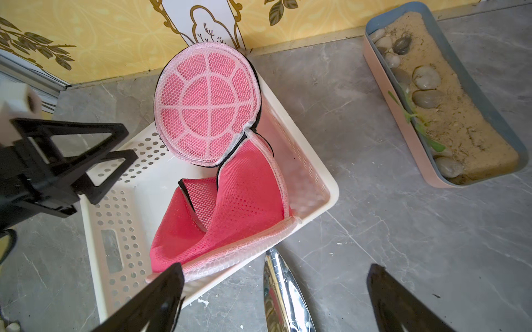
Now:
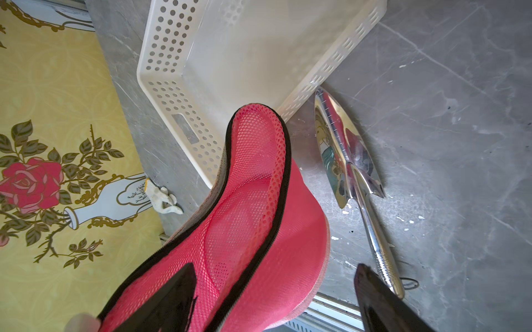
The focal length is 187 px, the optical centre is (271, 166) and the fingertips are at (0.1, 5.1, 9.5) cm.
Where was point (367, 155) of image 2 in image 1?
[313, 323]
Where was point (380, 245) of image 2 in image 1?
out of view
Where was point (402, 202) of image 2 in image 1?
out of view
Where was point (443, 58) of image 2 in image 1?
[366, 246]
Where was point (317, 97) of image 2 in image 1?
[268, 253]
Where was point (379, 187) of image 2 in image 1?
out of view
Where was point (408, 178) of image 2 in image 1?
out of view
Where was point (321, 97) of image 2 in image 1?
[272, 255]
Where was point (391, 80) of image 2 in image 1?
[332, 252]
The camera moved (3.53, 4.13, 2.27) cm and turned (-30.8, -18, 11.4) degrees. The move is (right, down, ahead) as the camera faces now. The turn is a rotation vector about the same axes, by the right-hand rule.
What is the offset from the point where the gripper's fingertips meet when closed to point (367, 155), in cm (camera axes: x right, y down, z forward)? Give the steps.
In image 1: (313, 323)
Lens distortion: small, but non-square pixels can throw off triangulation
Estimated depth ≈ 24.9 cm
Right of the camera = (x - centre x) · depth / focal length = (367 - 271) · 24.9 / 187 = 12.8 cm
Down from the camera = (y - centre y) · depth / focal length = (155 - 166) · 24.9 / 187 = -1.5 cm
Offset = (right, down, depth) - fingertips = (12.8, -1.5, 24.9) - (0.1, 5.1, 9.5) = (12.7, -6.6, 15.4) cm
Between the fingers? no
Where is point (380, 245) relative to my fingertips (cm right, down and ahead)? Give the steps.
In image 1: out of view, so can't triangulate
Estimated depth ≈ 26.7 cm
Right of the camera ≈ 15.4 cm
Down from the camera ≈ 10.4 cm
Offset = (right, down, depth) - fingertips = (15.4, 10.4, 26.7) - (0.1, 5.1, 9.5) = (15.3, 5.3, 17.2) cm
Between the fingers? no
